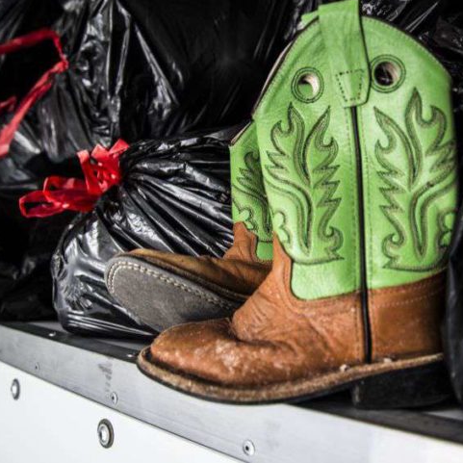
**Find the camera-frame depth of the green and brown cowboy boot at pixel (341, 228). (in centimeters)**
48.8 cm.

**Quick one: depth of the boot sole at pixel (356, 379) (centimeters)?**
45.6 cm.

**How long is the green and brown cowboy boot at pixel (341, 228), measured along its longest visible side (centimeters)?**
23.5 cm.

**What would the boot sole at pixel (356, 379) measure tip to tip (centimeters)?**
18.0 cm.

